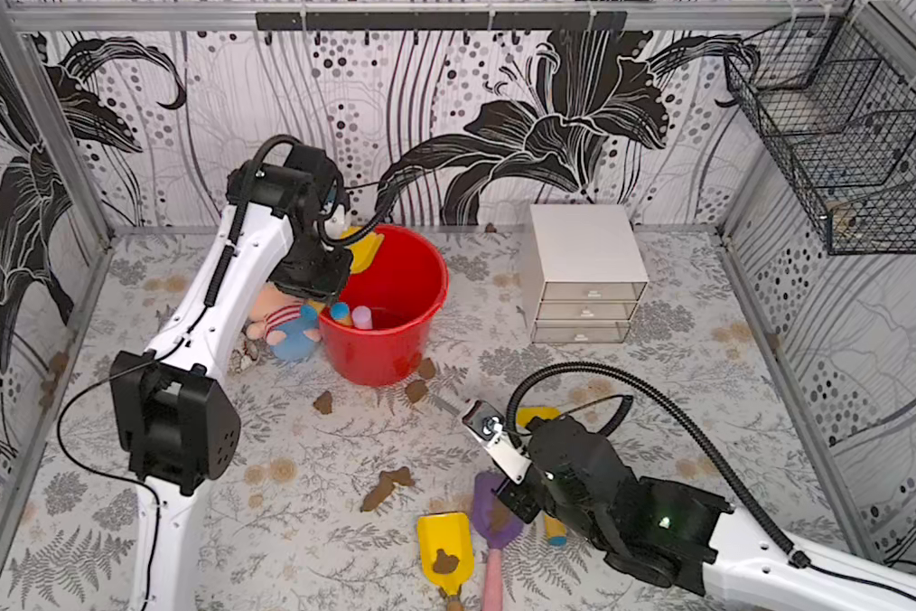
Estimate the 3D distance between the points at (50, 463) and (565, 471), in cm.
74.9
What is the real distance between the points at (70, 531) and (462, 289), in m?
0.697
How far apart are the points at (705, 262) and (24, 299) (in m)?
1.153
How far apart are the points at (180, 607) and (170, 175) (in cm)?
76.4
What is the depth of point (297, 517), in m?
0.893
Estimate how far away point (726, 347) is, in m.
1.069
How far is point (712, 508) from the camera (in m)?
0.558
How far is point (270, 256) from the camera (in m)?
0.632
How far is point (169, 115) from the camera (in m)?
1.088
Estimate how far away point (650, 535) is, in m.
0.555
